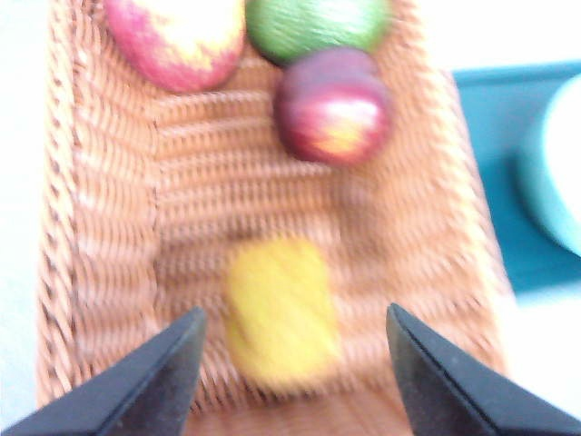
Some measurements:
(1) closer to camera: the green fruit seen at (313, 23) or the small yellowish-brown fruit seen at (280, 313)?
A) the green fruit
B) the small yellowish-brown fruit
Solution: B
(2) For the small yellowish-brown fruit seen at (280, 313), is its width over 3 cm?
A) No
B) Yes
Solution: B
